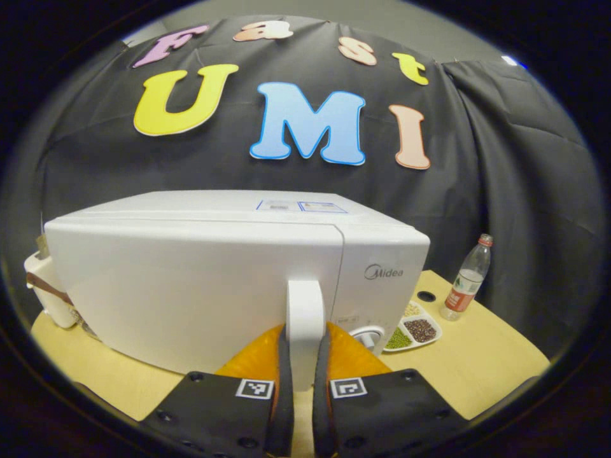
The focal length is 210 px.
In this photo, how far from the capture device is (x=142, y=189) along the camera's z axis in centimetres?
43.4

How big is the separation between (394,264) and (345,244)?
0.048 metres

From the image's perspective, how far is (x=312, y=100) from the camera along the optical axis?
1.724 ft

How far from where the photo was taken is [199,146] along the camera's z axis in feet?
1.545

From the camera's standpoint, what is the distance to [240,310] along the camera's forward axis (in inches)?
5.37

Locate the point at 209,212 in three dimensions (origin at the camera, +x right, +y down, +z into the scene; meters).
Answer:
(-0.083, -0.017, 0.161)

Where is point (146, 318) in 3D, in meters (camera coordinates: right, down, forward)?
(-0.151, 0.096, 0.131)

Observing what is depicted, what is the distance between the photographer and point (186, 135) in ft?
1.479

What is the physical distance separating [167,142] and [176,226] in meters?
0.519

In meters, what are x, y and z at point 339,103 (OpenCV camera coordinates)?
(0.113, -0.468, 0.541)

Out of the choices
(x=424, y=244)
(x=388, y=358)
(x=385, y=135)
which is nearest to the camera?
(x=424, y=244)

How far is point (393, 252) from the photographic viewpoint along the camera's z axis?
0.459ft

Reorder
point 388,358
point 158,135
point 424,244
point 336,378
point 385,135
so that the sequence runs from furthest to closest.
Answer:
point 385,135 > point 158,135 > point 388,358 > point 424,244 > point 336,378

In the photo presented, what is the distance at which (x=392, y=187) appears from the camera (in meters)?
0.634

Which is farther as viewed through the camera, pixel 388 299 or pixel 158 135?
pixel 158 135

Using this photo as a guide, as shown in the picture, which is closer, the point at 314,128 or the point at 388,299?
the point at 388,299

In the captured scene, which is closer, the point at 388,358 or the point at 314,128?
the point at 388,358

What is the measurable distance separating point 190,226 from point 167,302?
0.255ft

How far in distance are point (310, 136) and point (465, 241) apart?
806mm

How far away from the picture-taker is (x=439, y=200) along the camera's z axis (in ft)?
2.162

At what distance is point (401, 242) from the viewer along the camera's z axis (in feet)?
0.459

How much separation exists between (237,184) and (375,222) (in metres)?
0.458

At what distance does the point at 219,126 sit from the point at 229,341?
0.584m
